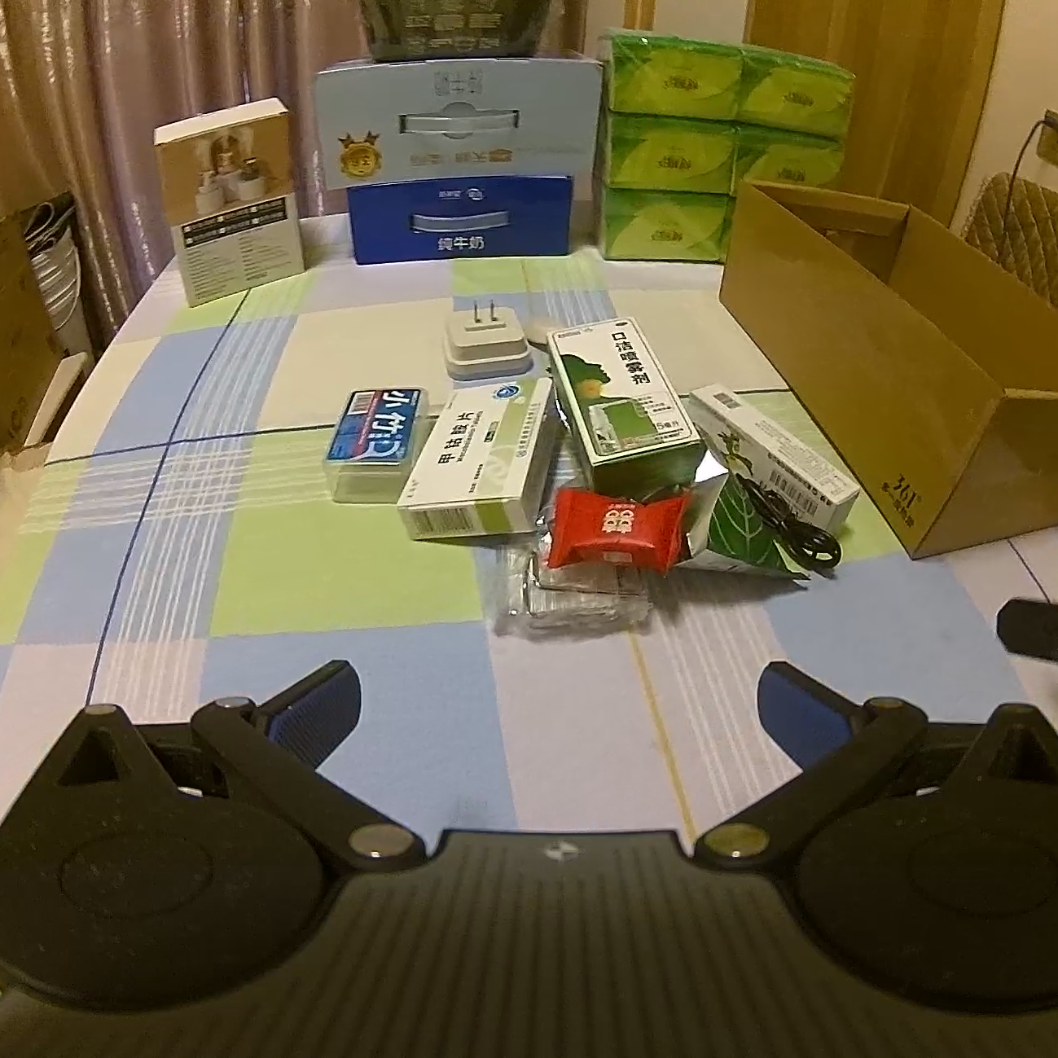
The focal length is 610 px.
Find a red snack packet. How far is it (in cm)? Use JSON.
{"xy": [594, 526], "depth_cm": 28.0}
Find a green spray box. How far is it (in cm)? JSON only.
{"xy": [639, 445], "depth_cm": 28.9}
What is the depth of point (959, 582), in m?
0.324
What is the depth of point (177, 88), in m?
0.975
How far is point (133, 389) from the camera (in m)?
0.416
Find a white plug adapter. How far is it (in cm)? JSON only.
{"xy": [485, 339], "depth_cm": 42.5}
